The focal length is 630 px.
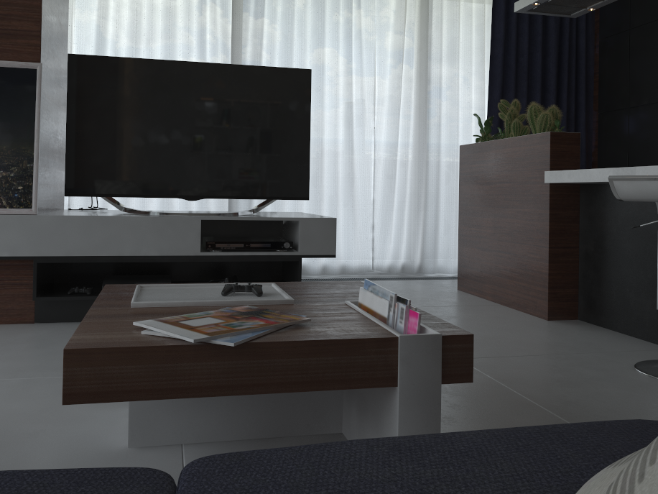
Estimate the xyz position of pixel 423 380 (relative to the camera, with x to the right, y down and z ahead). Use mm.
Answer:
(191, 267, 1321)

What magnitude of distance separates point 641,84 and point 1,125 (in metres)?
4.29

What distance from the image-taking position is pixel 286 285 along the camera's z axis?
1985 mm

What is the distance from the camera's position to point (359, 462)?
2.59ft

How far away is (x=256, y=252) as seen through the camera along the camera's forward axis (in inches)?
124

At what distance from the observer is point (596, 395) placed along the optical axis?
209cm

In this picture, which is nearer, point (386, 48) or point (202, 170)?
point (202, 170)

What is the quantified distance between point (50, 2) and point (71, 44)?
1.29 m

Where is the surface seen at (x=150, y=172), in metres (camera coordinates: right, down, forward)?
(-0.90, -0.38, 3.17)

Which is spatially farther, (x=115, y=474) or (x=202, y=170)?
(x=202, y=170)

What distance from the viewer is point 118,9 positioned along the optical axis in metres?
4.29

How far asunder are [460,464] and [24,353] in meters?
2.12

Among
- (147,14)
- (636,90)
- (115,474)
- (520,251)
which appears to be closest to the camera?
(115,474)

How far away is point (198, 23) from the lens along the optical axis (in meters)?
4.45

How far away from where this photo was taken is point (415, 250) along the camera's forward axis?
16.3ft

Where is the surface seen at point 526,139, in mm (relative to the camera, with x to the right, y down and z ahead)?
(1075, -587, 3440)

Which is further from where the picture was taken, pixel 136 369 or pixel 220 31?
pixel 220 31

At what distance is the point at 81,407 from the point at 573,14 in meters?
3.66

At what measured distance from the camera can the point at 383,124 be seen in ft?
16.0

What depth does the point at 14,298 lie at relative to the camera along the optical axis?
9.60 ft

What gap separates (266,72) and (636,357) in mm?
2156

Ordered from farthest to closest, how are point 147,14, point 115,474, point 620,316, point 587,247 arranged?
point 147,14
point 587,247
point 620,316
point 115,474

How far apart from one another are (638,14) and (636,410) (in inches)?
149
